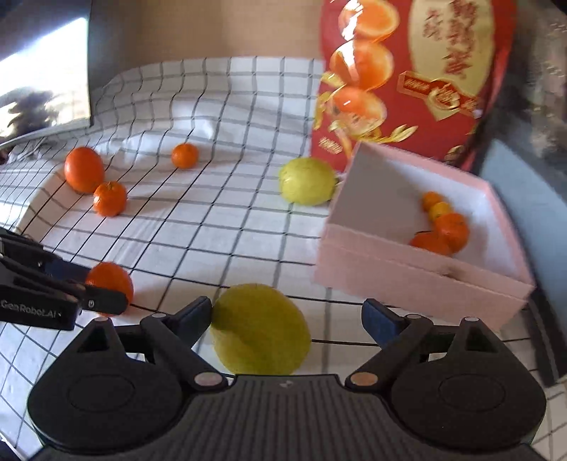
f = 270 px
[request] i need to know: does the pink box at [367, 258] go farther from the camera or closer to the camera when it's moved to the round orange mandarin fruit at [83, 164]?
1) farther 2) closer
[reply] 1
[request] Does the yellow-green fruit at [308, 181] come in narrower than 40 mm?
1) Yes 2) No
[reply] 2
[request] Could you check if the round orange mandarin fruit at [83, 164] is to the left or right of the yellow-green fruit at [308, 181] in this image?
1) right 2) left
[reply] 2
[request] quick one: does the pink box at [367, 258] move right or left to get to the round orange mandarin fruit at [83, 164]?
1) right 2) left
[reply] 2
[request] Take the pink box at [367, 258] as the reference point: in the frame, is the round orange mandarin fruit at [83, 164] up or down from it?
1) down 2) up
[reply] 2
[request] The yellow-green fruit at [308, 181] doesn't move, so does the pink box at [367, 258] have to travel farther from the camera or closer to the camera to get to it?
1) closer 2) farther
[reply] 2
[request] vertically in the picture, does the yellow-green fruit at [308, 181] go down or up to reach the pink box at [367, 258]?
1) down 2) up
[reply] 1
